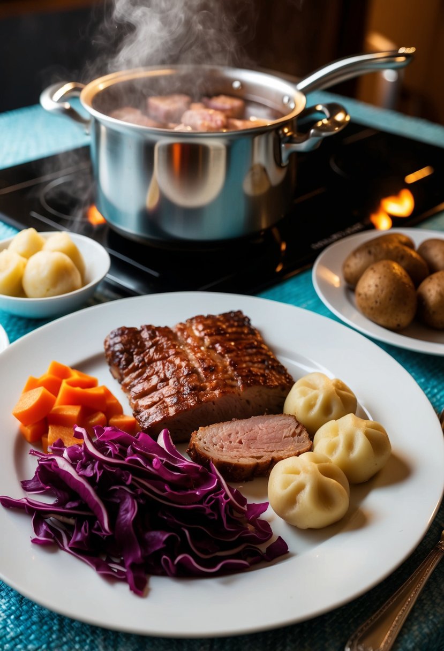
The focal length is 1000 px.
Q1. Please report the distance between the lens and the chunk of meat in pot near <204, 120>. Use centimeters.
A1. approx. 90.4cm

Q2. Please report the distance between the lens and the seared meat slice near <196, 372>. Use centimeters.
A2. approx. 74.6cm

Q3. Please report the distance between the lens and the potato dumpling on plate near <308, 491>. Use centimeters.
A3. approx. 63.3cm

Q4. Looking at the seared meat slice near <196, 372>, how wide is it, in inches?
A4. approx. 3.7in

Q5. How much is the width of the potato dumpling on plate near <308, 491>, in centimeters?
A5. approx. 4.8cm

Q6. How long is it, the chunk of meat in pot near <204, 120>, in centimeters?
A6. approx. 4.1cm

